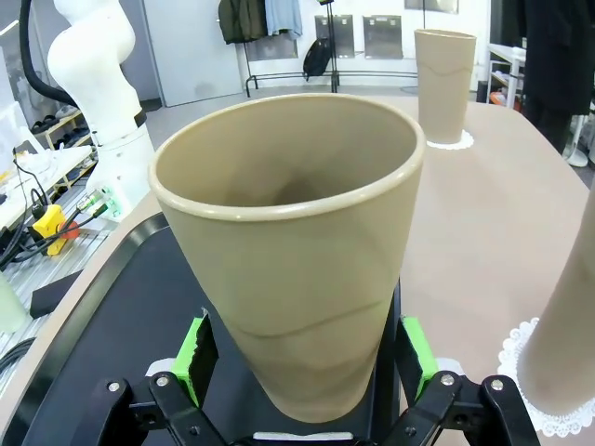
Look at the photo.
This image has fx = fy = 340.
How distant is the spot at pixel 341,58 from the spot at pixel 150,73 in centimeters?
236.6
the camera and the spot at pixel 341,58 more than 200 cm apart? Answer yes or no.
yes
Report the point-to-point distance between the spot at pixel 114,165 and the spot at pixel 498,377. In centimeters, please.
64.3
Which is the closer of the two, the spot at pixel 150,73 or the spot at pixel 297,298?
spot at pixel 297,298
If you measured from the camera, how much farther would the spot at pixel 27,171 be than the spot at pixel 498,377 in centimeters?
65.2
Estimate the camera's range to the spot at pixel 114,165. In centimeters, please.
55.2
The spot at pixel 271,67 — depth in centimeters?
360.8
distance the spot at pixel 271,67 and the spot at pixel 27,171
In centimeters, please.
338.7
